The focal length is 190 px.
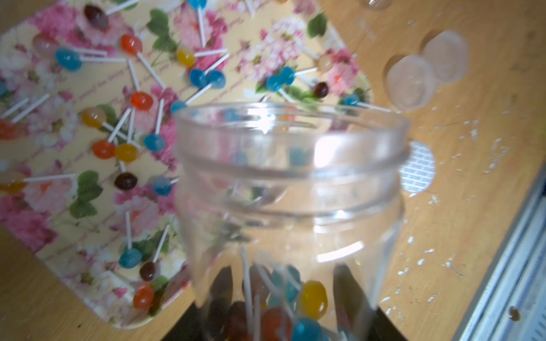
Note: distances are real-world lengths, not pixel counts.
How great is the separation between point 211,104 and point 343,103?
13.3 cm

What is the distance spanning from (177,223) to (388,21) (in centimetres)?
30.0

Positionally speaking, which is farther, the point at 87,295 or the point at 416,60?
the point at 416,60

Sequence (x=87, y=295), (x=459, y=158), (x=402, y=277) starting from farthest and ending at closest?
(x=459, y=158)
(x=402, y=277)
(x=87, y=295)

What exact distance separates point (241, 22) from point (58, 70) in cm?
14.8

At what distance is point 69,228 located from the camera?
0.483 ft

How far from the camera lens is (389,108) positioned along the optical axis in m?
0.219

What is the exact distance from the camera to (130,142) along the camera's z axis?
15.6 centimetres

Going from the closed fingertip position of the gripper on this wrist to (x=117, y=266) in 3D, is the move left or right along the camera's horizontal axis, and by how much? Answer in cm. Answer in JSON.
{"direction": "left", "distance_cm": 13.2}

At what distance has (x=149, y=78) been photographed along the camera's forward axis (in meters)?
0.160

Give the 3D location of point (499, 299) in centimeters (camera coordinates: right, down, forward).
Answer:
(29.6, 16.0, 25.6)

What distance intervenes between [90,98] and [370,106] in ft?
0.846

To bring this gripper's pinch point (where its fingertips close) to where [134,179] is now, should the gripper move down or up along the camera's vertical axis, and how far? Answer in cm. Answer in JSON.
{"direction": "up", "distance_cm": 4.6}

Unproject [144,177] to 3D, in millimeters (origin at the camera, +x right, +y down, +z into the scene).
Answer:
(-113, 4, 159)

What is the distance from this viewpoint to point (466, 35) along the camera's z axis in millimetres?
246

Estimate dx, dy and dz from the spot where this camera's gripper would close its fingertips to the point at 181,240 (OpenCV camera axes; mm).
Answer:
(-85, 5, 71)

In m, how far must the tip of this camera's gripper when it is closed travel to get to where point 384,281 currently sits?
0.181

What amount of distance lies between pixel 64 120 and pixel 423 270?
1.240 feet

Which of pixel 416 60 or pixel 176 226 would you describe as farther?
pixel 416 60

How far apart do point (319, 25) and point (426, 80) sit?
145mm

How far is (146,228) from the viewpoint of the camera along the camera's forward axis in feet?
0.523

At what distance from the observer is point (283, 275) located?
9.1cm

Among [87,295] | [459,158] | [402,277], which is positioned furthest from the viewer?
[459,158]

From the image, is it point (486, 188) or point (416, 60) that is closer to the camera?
point (416, 60)

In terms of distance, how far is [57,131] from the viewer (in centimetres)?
14.6

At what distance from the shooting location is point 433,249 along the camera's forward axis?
23.3 centimetres

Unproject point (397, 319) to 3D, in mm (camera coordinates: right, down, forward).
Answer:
(136, 159, 221)
